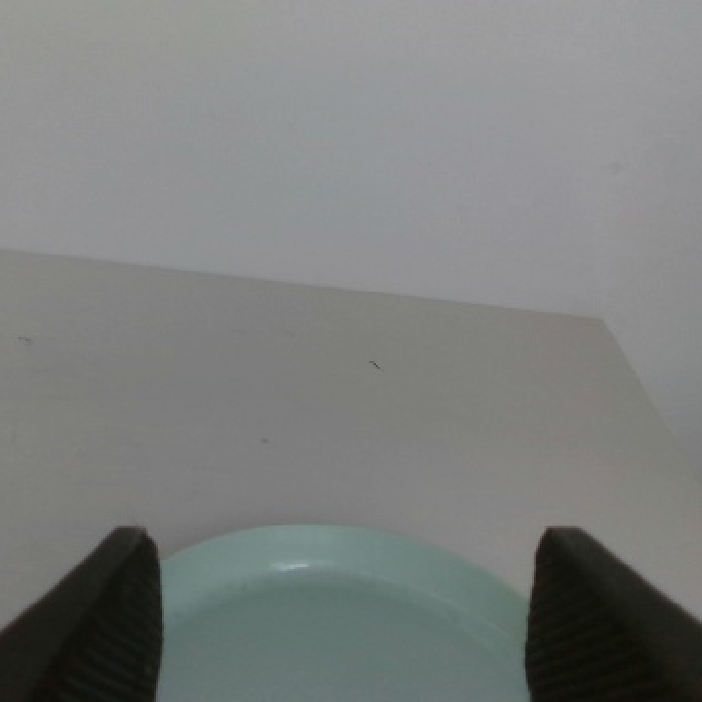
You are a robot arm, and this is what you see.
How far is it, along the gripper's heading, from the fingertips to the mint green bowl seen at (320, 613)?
7.4 inches
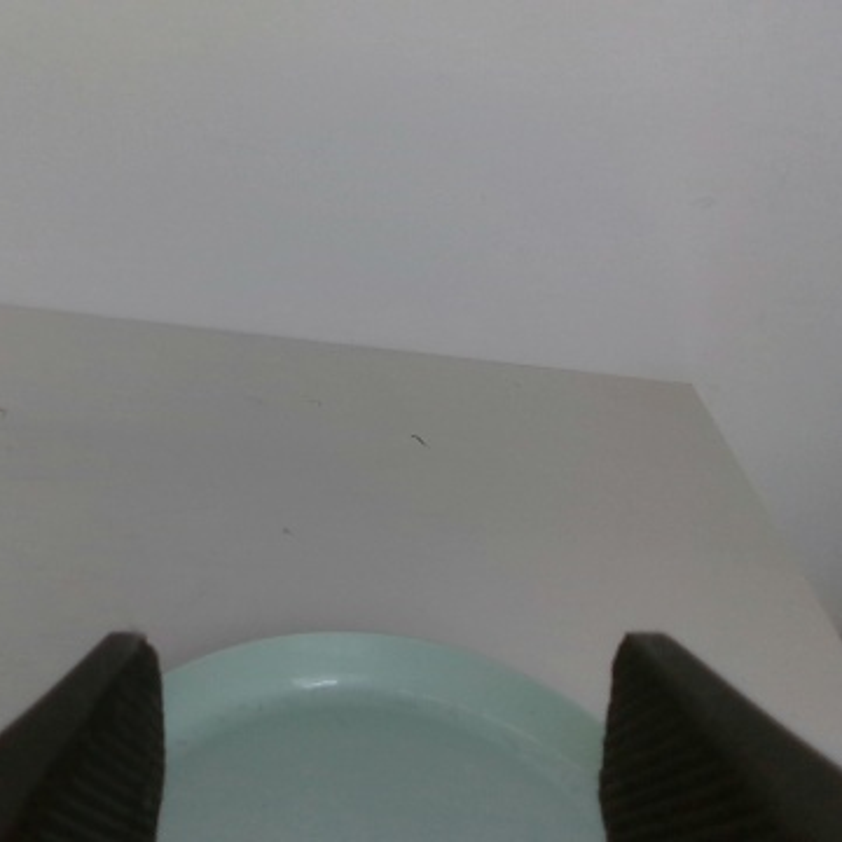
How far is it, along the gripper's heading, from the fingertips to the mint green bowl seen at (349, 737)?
7.4 inches
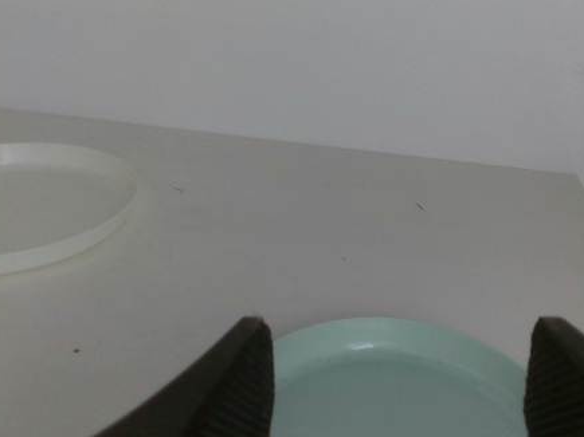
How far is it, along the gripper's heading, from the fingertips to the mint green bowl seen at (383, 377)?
7.3 inches
